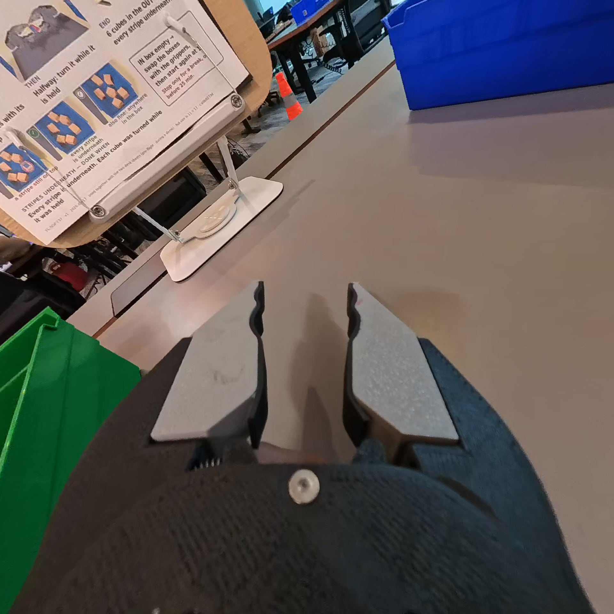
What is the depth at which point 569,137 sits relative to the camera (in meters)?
0.208

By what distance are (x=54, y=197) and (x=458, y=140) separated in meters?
0.418

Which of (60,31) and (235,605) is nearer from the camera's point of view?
(235,605)

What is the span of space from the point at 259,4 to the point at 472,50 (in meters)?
7.360

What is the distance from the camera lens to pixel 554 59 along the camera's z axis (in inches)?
9.09

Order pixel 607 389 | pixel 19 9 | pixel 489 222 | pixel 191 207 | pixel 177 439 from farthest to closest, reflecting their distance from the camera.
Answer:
1. pixel 191 207
2. pixel 19 9
3. pixel 489 222
4. pixel 607 389
5. pixel 177 439

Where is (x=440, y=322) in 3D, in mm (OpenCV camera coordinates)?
(88, 10, 170)

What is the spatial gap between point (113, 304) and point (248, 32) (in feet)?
1.432

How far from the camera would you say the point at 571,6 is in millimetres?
201

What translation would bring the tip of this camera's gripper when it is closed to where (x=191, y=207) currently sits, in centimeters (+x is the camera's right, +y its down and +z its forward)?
(-81.3, -68.7, 165.6)

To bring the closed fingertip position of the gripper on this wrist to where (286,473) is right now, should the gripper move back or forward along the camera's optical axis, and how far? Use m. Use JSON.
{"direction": "back", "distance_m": 0.101}

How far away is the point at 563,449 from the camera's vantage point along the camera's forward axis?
0.371 feet

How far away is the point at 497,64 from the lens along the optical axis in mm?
259

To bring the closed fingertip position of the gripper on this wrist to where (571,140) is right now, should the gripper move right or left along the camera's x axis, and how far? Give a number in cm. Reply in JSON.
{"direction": "right", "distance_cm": 21.2}

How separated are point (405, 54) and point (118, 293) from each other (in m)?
0.557

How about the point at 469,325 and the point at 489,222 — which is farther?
the point at 489,222

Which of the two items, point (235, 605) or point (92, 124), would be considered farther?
point (92, 124)

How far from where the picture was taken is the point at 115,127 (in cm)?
26.3

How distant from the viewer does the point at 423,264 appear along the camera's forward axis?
202 mm

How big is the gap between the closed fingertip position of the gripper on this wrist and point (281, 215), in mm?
236

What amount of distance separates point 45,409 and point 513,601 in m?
0.224

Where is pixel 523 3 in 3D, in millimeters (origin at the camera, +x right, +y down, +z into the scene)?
(181, -254, 215)

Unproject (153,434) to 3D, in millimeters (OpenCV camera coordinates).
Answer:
(-37, 31, 62)

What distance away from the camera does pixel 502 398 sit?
13.3 centimetres

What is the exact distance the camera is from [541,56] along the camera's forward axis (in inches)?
9.24

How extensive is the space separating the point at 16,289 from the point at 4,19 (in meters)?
1.913

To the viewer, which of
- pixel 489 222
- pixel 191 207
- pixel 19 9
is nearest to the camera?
pixel 489 222
